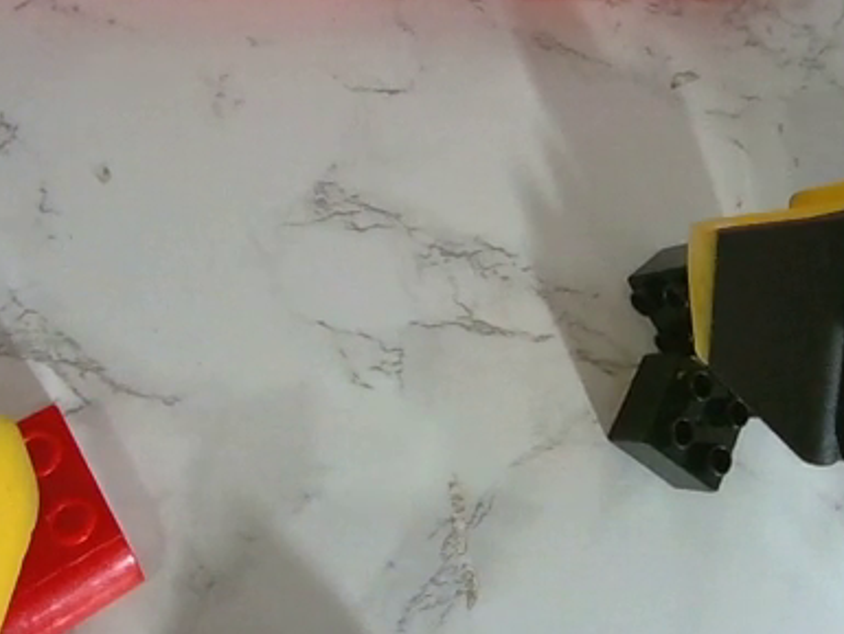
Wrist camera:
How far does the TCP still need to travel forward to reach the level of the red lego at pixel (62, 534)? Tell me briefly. Roughly 52 mm ahead of the tips.
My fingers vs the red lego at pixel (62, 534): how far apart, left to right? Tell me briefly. Approximately 84 mm left.
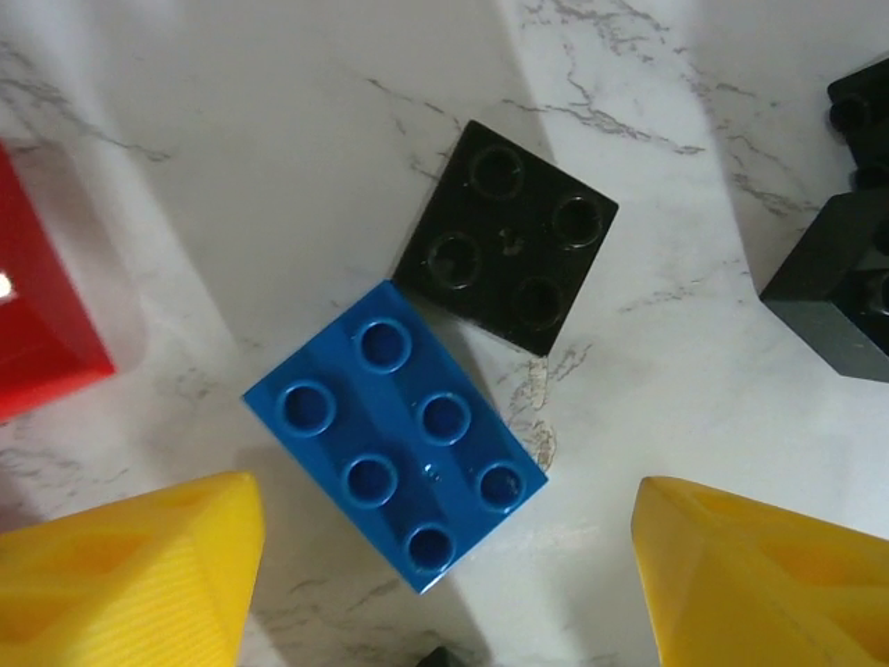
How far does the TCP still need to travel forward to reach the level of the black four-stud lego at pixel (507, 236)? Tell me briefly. Roughly 22 mm ahead of the tips.
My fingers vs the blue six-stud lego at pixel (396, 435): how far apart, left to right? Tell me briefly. Approximately 9 mm left.
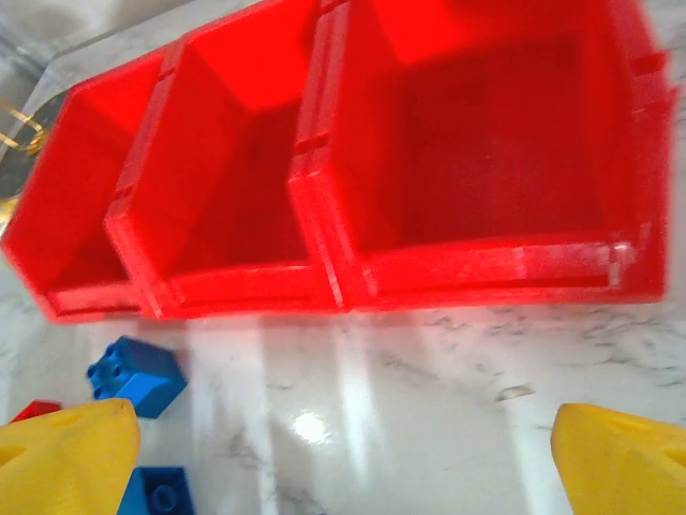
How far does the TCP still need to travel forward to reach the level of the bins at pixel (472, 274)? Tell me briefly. Roughly 80 mm ahead of the tips.
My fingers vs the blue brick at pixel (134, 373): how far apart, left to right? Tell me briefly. Approximately 116 mm left.
